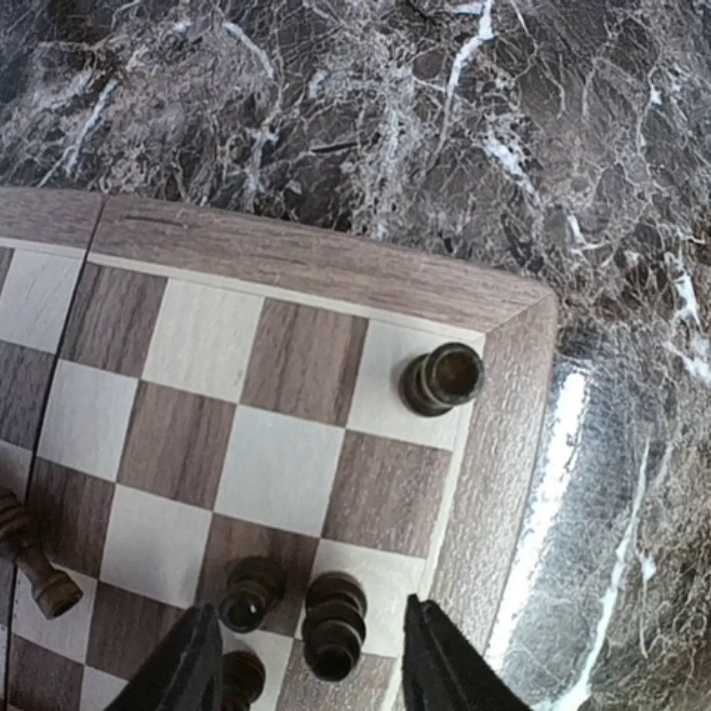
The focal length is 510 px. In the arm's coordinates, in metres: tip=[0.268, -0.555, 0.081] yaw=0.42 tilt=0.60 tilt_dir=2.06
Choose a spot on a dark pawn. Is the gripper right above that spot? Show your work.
Dark pawn: pixel (255, 591)
Going straight down, the gripper lands at: (313, 619)
Offset right in the picture ≈ -0.014 m
Offset up in the picture ≈ 0.004 m
Picture right, in the arm's axes = (cos(yaw), sin(yaw)) = (cos(0.42), sin(0.42)) = (0.913, 0.408)
Picture up, in the arm's axes = (-sin(yaw), cos(yaw)) = (-0.408, 0.913)
Move = offset right * picture right + offset up * picture up = -0.014 * (0.913, 0.408) + 0.004 * (-0.408, 0.913) = (-0.014, -0.002) m
Goal = tip + move = (0.268, -0.555) + (-0.014, -0.002) = (0.254, -0.557) m
Length of the move = sqrt((-0.014)^2 + (-0.002)^2) = 0.014 m
Lined up (within 0.02 m)? 0.014 < 0.02, so yes
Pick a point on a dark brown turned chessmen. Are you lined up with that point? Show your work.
Dark brown turned chessmen: pixel (442, 378)
Going straight down, the gripper lands at: (313, 619)
Offset right in the picture ≈ 0.028 m
Offset up in the picture ≈ 0.051 m
Picture right, in the arm's axes = (cos(yaw), sin(yaw)) = (cos(0.42), sin(0.42)) = (0.913, 0.408)
Picture up, in the arm's axes = (-sin(yaw), cos(yaw)) = (-0.408, 0.913)
Move = offset right * picture right + offset up * picture up = 0.028 * (0.913, 0.408) + 0.051 * (-0.408, 0.913) = (0.005, 0.058) m
Goal = tip + move = (0.268, -0.555) + (0.005, 0.058) = (0.273, -0.497) m
Length of the move = sqrt(0.005^2 + 0.058^2) = 0.058 m
Lined up (within 0.02 m)? 0.058 >= 0.02, so no
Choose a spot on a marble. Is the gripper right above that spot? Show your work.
Marble: pixel (590, 148)
Going straight down, the gripper lands at: (313, 619)
Offset right in the picture ≈ 0.113 m
Offset up in the picture ≈ 0.147 m
Picture right, in the arm's axes = (cos(yaw), sin(yaw)) = (cos(0.42), sin(0.42)) = (0.913, 0.408)
Picture up, in the arm's axes = (-sin(yaw), cos(yaw)) = (-0.408, 0.913)
Move = offset right * picture right + offset up * picture up = 0.113 * (0.913, 0.408) + 0.147 * (-0.408, 0.913) = (0.043, 0.180) m
Goal = tip + move = (0.268, -0.555) + (0.043, 0.180) = (0.311, -0.375) m
Length of the move = sqrt(0.043^2 + 0.180^2) = 0.185 m
Lined up (within 0.02 m)? 0.185 >= 0.02, so no
